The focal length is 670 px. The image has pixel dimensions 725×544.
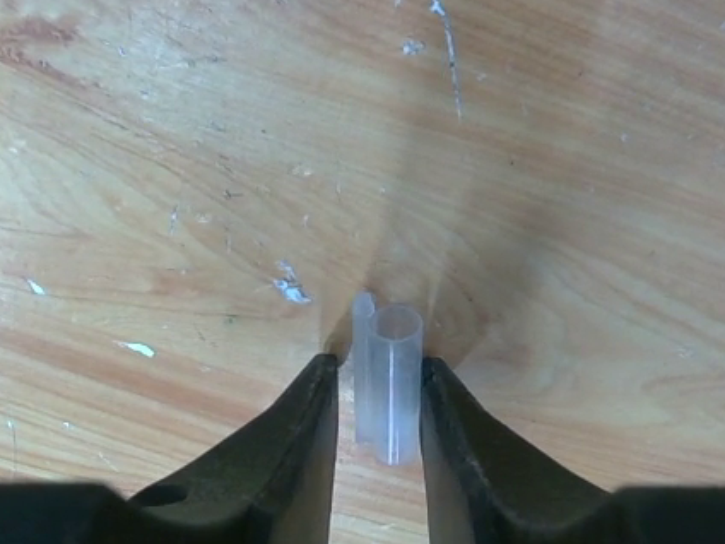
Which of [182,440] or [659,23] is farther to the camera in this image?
[182,440]

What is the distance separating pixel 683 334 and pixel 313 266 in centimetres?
7.7

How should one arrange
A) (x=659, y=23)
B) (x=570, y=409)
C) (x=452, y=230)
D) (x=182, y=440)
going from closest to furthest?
(x=659, y=23) < (x=452, y=230) < (x=570, y=409) < (x=182, y=440)

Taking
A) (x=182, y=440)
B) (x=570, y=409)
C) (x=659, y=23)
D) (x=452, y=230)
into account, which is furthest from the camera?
(x=182, y=440)

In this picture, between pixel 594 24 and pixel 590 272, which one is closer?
pixel 594 24

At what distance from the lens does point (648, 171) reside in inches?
4.50

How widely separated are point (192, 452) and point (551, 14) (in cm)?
13.9

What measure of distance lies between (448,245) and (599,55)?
44 mm

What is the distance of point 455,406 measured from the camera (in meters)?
0.112

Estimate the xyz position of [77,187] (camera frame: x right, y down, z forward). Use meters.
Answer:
(-0.056, -0.017, 0.132)

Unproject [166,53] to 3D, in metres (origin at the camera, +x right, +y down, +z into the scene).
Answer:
(-0.033, -0.037, 0.113)

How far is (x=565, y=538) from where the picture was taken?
0.042 meters

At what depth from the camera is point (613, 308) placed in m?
0.133

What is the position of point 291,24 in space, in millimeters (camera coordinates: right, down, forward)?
(-11, -40, 107)

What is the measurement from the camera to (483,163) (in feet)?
0.385

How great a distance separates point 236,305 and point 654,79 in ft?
0.303

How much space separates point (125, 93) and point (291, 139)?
0.099ft

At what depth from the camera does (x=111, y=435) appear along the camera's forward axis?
7.00 inches

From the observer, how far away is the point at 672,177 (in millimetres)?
114

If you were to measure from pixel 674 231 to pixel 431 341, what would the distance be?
54mm

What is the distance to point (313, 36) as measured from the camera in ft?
0.355

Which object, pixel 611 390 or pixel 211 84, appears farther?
pixel 611 390

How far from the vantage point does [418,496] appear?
0.584 ft
